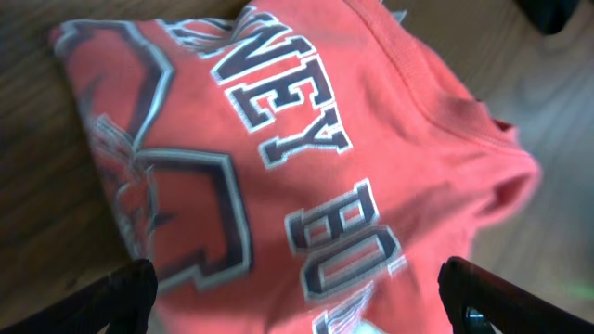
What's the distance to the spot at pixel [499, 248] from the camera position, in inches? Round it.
approximately 9 in

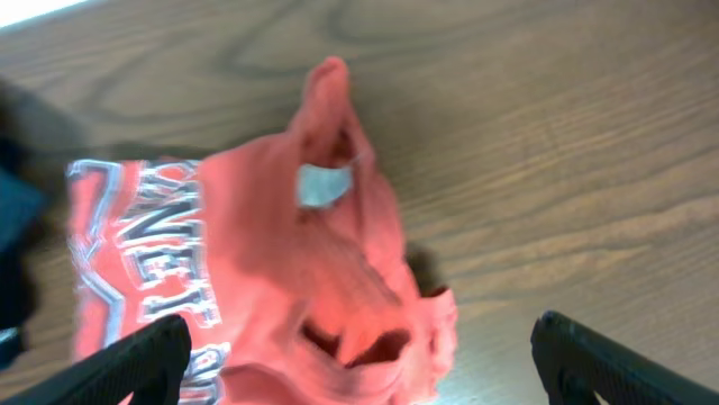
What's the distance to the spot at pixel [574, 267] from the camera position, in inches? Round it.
approximately 10 in

